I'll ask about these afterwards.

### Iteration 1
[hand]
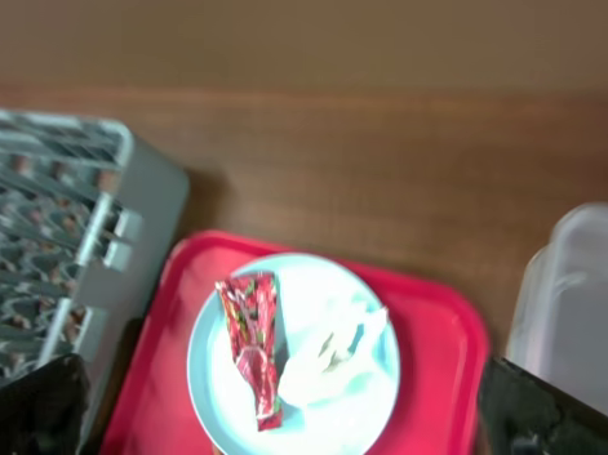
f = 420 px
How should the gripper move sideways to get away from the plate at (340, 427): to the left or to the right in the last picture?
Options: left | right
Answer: left
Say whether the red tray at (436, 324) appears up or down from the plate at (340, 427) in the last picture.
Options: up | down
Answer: up

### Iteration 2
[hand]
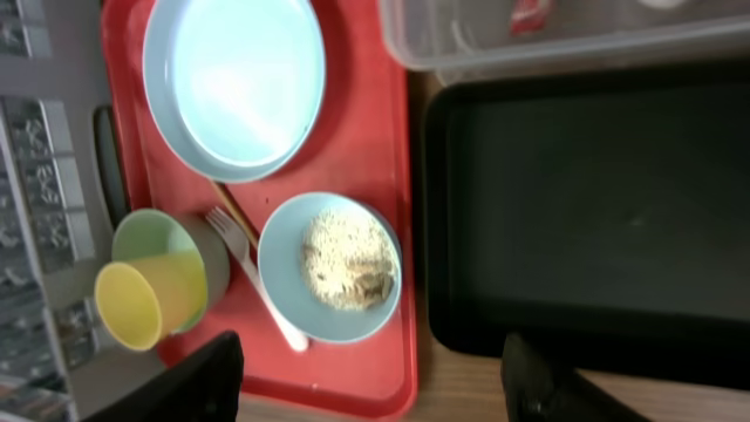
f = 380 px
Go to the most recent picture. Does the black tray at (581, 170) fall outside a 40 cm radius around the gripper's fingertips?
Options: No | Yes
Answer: No
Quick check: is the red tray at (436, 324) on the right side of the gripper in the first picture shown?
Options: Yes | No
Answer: Yes
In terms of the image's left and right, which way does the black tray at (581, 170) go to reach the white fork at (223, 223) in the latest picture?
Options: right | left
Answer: left
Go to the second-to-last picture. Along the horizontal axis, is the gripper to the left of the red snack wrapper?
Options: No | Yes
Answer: No
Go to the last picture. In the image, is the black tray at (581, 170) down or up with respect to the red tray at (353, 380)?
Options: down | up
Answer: up
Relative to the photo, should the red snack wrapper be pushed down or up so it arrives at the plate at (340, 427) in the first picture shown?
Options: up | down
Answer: down
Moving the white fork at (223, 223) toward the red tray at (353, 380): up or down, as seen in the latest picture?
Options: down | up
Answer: down
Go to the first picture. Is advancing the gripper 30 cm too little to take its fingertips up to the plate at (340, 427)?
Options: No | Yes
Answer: No
